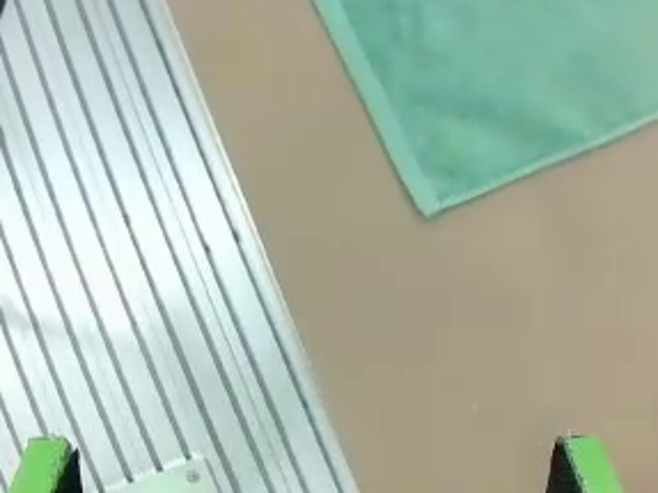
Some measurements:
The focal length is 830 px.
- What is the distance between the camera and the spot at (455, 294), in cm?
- It's about 63.1 centimetres away.
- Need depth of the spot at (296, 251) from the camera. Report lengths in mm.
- 629 millimetres from the camera.
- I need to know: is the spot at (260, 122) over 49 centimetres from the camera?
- Yes
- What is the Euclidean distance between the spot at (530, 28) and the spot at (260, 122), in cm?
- Around 23.4 centimetres, point to point.
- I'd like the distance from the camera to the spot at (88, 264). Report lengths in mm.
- It's 759 millimetres away.
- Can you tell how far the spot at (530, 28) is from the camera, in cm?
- That's 65.4 centimetres.
